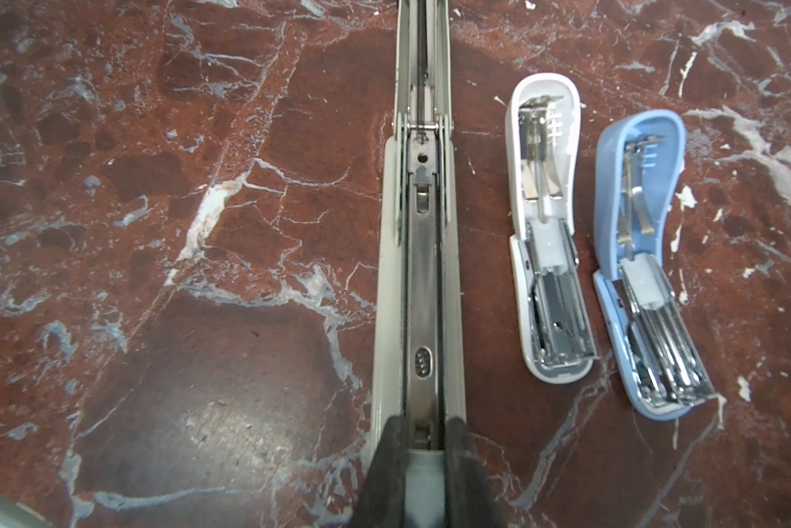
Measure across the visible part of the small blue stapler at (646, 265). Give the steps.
Real size ≈ 11.1 cm
Opposite edges: (629, 117), (664, 420)
Size in pixels = √((664 - 629)² + (420 - 117)²) = 305 px
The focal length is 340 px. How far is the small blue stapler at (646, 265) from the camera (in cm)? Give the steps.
Depth = focal length × real size / size in pixels = 340 × 11.1 / 305 = 12.4 cm
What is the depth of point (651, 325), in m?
0.134
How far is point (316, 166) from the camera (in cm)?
15.9
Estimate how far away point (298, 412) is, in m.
0.132
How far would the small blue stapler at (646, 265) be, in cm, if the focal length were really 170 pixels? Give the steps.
Depth = focal length × real size / size in pixels = 170 × 11.1 / 305 = 6.2 cm
